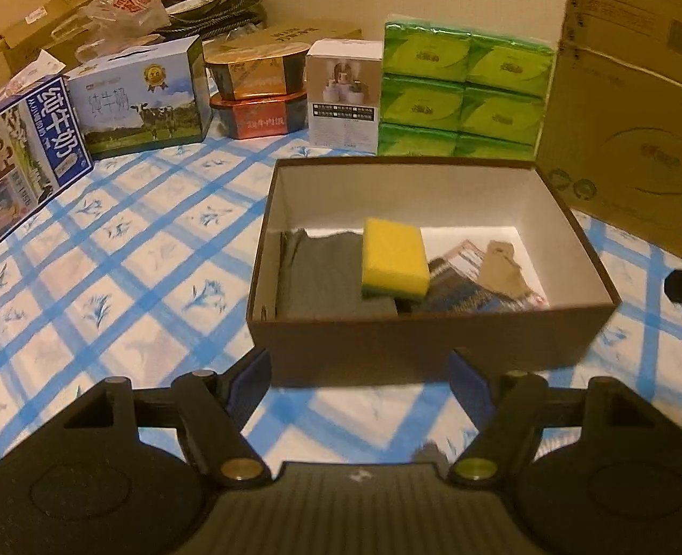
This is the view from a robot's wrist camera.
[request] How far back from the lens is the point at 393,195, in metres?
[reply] about 0.509 m
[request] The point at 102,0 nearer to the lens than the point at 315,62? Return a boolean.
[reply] false
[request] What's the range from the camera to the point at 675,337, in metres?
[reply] about 0.397 m
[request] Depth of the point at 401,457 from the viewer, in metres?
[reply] about 0.342 m
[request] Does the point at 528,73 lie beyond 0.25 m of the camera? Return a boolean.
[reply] true
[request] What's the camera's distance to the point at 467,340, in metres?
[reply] about 0.331 m
